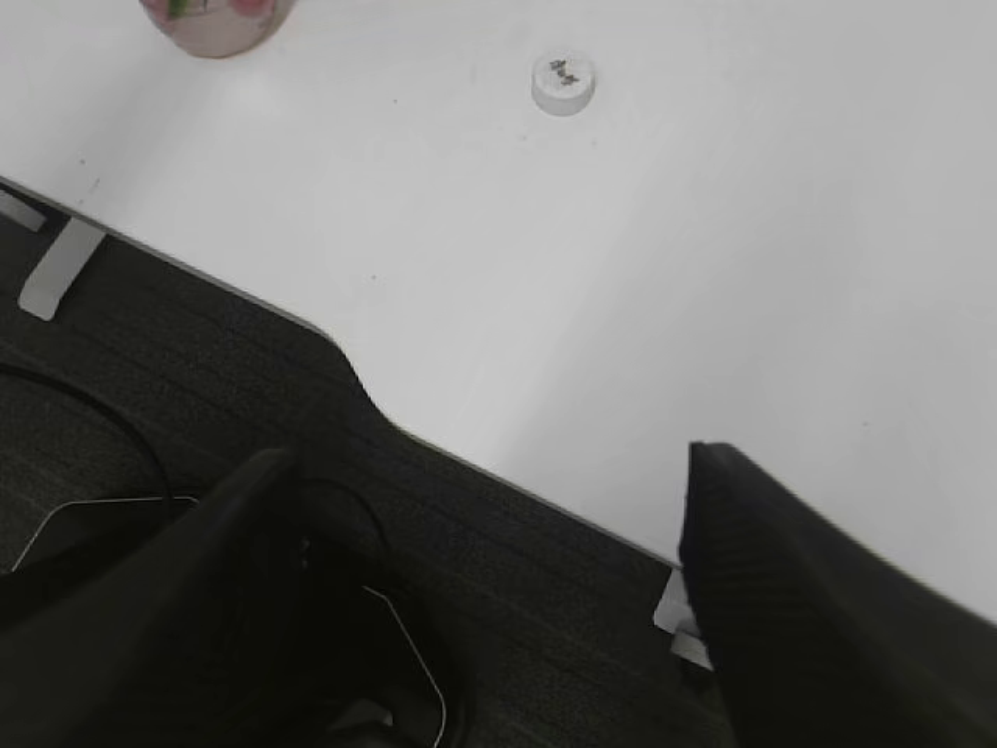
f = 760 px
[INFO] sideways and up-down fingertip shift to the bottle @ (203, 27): Left 13 centimeters / up 6 centimeters
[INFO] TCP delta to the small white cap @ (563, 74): Right 4 centimeters / up 4 centimeters / forward 28 centimeters
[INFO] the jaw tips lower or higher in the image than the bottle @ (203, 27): Lower
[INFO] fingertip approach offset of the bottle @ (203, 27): 29 centimeters
